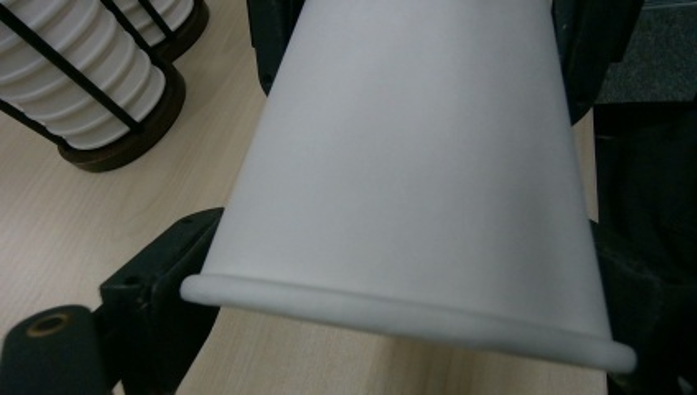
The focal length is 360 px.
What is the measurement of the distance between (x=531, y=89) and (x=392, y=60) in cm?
2.7

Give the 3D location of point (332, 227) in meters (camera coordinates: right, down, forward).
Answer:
(-0.002, 0.004, 0.053)

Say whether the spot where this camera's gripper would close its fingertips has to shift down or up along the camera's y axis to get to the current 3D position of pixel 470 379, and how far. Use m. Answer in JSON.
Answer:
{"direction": "down", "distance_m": 0.061}

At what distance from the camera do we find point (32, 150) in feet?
0.988

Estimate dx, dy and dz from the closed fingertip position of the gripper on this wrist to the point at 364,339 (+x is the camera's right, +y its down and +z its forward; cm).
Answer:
(-0.3, 5.3, 3.8)

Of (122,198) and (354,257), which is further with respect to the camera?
(122,198)

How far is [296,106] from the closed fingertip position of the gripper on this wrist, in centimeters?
5.5

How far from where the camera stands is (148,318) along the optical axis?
6.3cm

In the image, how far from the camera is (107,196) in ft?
0.801

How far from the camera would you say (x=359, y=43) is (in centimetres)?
7.0

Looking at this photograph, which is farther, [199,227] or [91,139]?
[91,139]

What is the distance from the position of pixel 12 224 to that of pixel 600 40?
14.04 inches

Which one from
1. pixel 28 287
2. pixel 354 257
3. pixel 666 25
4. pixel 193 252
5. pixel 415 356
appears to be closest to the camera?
pixel 354 257

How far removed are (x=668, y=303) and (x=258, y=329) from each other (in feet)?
0.494

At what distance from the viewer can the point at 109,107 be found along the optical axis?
0.742 ft

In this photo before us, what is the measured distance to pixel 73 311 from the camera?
62 millimetres

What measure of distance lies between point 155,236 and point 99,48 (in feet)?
0.392

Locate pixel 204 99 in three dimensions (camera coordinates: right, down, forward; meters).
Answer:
(-0.107, -0.073, 0.265)

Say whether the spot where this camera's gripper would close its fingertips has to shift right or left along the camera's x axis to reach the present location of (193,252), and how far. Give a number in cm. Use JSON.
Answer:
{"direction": "left", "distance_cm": 4.2}

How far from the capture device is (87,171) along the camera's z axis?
264 millimetres

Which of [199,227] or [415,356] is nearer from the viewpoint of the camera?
[199,227]

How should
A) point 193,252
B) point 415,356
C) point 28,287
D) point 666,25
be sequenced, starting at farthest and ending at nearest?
point 666,25 → point 28,287 → point 415,356 → point 193,252

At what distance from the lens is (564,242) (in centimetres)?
5.6

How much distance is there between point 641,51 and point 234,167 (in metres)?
1.035

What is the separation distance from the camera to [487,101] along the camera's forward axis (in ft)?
0.200

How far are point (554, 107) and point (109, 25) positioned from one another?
0.262m

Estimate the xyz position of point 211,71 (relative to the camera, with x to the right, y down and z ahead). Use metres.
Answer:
(-0.108, -0.100, 0.280)
